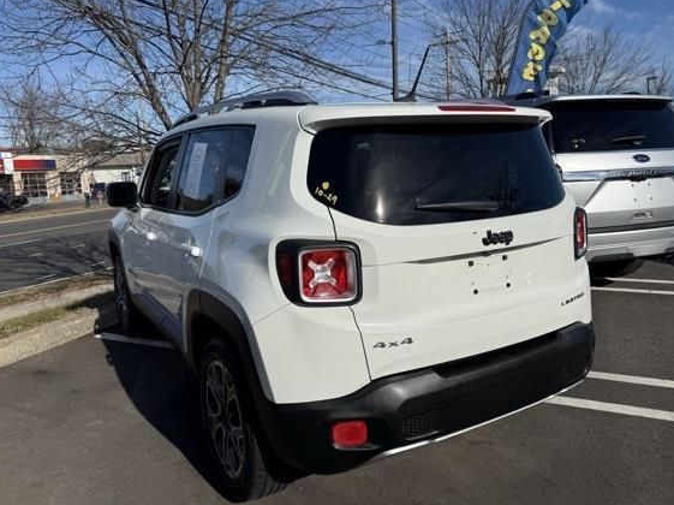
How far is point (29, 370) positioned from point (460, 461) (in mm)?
3748

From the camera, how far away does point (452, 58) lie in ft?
60.7

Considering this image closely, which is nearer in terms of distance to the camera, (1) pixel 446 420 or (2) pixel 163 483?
(1) pixel 446 420

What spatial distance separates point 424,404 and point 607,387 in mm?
2178

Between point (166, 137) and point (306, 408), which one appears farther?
point (166, 137)

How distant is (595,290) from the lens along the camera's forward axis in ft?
20.9

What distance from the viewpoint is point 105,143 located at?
7.15m

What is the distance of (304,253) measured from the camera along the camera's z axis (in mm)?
2290

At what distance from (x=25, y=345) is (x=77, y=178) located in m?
3.07

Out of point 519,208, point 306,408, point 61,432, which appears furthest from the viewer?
point 61,432

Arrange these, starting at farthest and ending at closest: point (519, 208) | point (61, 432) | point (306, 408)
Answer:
point (61, 432), point (519, 208), point (306, 408)

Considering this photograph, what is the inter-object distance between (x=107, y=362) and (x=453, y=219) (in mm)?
3740

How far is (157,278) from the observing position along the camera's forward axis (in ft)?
13.1

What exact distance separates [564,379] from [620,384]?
4.80ft

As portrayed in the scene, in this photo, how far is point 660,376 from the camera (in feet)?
13.3

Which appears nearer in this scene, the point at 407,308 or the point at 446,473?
the point at 407,308

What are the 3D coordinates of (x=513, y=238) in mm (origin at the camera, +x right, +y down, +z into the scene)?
(784, -61, 2630)

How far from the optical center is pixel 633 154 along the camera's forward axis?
5.29m

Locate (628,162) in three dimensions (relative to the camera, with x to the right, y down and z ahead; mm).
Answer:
(2607, -800, 5258)

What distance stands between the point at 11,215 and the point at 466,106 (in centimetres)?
4095

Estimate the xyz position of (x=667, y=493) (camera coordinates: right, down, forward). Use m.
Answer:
(1.53, 1.11, 2.73)

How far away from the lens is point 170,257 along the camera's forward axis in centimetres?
361

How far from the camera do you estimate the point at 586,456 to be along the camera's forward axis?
121 inches
